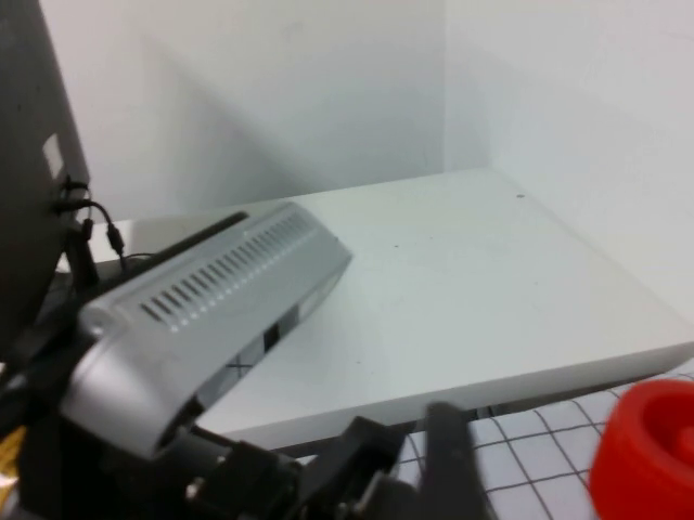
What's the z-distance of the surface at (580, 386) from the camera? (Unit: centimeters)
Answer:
65.1 cm
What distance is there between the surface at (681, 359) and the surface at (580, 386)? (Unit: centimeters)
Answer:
10.5 cm
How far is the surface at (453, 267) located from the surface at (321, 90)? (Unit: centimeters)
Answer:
52.0 cm
